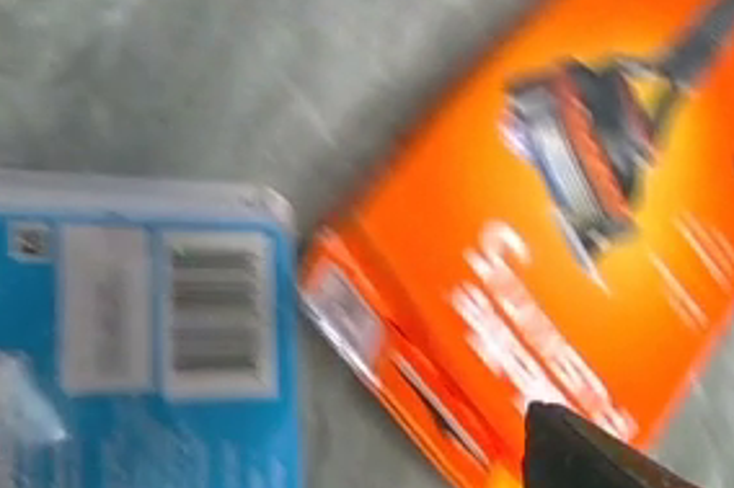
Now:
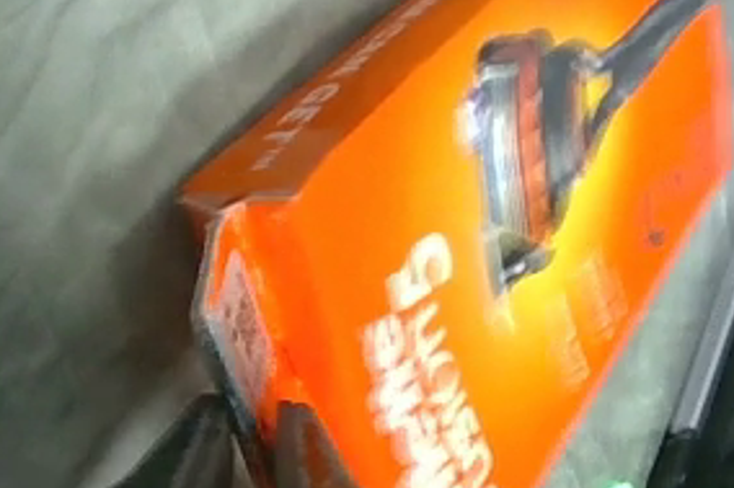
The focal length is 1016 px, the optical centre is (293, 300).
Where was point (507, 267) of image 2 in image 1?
[587, 242]
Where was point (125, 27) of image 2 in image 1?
[257, 115]
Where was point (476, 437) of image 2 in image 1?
[583, 371]
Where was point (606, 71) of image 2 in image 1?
[655, 73]
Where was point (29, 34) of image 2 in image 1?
[195, 128]
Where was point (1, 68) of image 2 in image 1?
[180, 150]
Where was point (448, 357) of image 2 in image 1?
[536, 305]
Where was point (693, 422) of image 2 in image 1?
out of view
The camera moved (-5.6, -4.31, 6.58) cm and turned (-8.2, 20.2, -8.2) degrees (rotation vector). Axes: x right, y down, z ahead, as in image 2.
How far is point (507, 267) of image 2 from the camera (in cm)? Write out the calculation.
Match in image 1: (587, 242)
Lens distortion: small
With the camera's turn undone = (587, 242) rotated by (8.2, -20.2, 8.2) degrees = (239, 115)
Disparity in x = 239 - 507 = -268 px
Pixels from centre = 239 - 293 = -54 px
Depth = (focal length * move right - pixels from centre * move ahead) / disparity = (1016 * (-5.6) - (-54) * 6.58) / (-268) = (-5689.6 - (-355.32)) / (-268) = -5334.28 / (-268) = 19.9 cm
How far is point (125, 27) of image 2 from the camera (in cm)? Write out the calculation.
Match in image 1: (257, 115)
Lens distortion: small
With the camera's turn undone = (257, 115) rotated by (8.2, -20.2, 8.2) degrees = (-88, -93)
Disparity in x = -88 - 125 = -213 px
Pixels from centre = -88 - 293 = -381 px
Depth = (focal length * move right - pixels from centre * move ahead) / disparity = (1016 * (-5.6) - (-381) * 6.58) / (-213) = (-5689.6 - (-2506.98)) / (-213) = -3182.62 / (-213) = 14.9 cm
